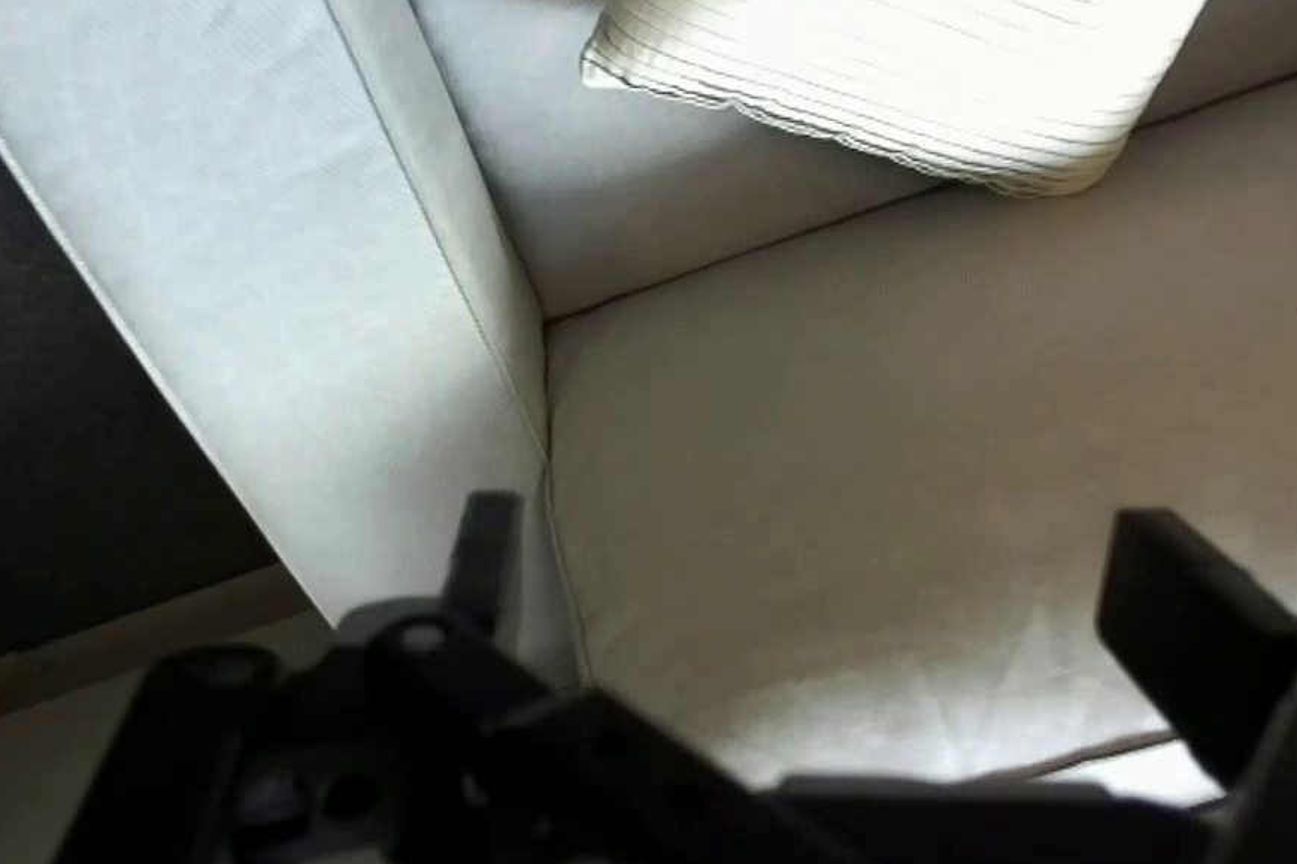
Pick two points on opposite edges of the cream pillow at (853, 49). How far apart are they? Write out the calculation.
Physical size ≈ 39.5 cm
Opposite edges: (585, 49), (1179, 49)
Apparent size = 1179 - 585 = 594 px
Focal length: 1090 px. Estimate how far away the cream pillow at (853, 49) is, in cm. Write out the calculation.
Distance = focal length * physical size / apparent size = 1090 * 39.5 / 594 = 72.5 cm
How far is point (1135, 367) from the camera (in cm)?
68.9
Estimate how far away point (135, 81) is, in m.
0.665
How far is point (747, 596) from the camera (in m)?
0.686
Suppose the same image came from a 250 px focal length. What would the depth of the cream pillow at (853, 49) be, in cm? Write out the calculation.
Distance = focal length * physical size / apparent size = 250 * 39.5 / 594 = 16.6 cm
